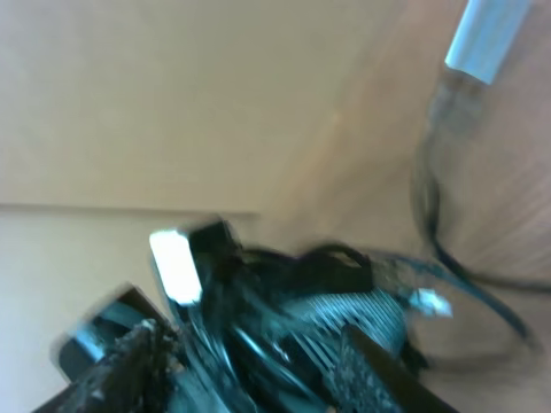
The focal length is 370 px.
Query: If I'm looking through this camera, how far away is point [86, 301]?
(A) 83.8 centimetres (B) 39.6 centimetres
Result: (A)
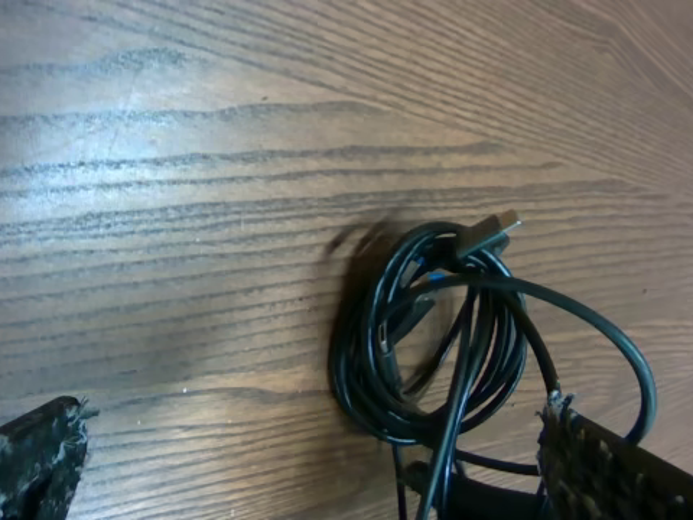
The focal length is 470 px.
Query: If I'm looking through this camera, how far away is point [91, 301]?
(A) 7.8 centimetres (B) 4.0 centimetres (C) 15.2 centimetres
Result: (C)
